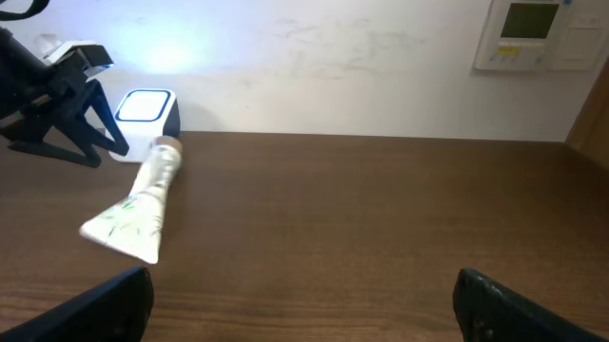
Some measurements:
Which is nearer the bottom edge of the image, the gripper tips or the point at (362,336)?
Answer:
The point at (362,336)
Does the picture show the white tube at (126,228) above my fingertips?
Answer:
Yes
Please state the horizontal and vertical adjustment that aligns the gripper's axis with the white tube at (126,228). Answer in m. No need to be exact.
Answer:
Left by 0.18 m, then down by 0.12 m
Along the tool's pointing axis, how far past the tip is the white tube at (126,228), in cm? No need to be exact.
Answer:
~19 cm
